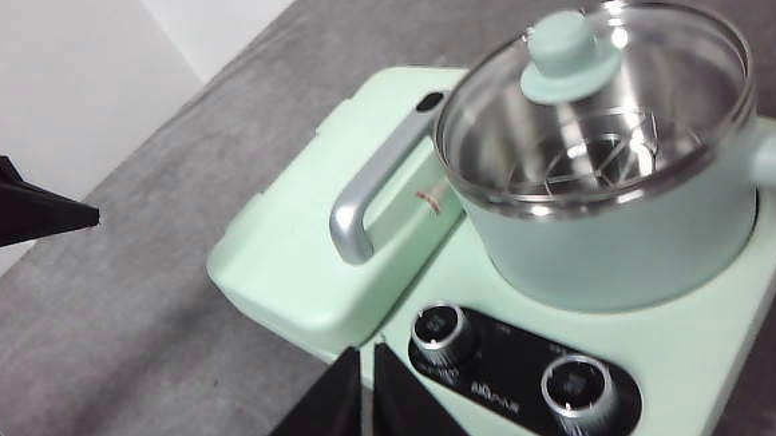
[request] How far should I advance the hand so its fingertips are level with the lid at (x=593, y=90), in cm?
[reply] Estimated 18.6 cm.
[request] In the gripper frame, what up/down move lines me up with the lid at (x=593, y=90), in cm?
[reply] It's 2.6 cm up.
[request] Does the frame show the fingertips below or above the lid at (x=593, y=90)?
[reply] In the frame, the fingertips are below the lid at (x=593, y=90).
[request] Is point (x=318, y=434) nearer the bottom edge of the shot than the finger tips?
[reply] Yes.
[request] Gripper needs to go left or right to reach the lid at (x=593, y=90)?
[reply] The answer is right.
